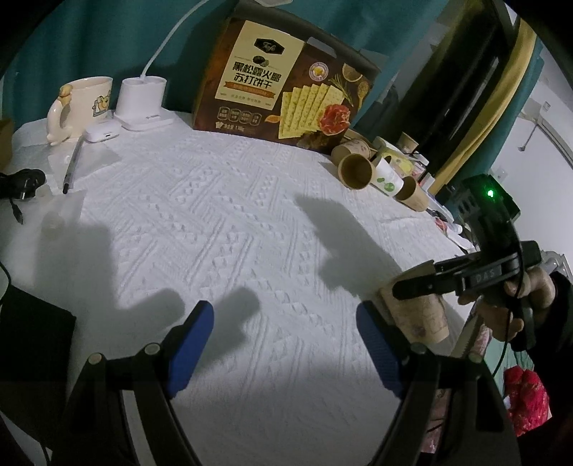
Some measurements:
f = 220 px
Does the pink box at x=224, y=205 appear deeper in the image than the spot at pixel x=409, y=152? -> Not in view
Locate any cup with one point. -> x=422, y=319
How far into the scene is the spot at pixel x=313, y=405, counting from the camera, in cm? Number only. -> 13.4
